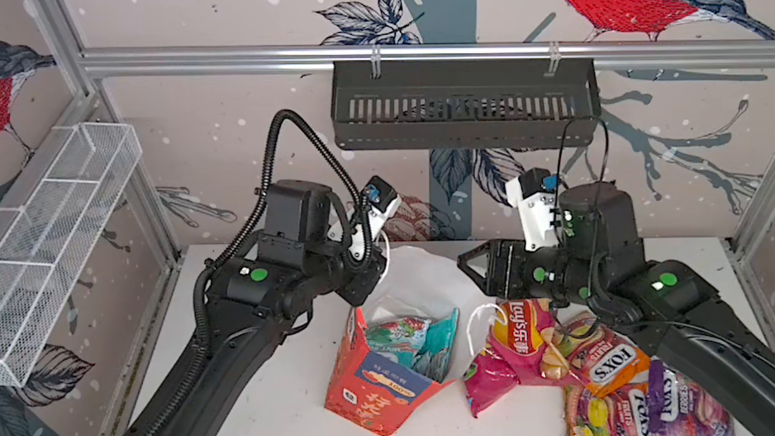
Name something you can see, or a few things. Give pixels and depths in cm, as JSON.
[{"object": "white mesh tray", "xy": [1, 323], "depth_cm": 72.6}, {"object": "black wire basket", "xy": [372, 109], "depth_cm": 95.1}]
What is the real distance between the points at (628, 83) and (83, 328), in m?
0.99
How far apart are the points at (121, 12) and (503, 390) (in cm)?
83.1
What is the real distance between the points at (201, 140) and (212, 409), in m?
0.68
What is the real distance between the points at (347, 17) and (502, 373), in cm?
60.6
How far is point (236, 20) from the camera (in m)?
0.92
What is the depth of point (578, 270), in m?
0.62
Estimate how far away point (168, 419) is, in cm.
46.7
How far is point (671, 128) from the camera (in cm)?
107.8
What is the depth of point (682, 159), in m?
1.12
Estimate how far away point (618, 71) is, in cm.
100.1
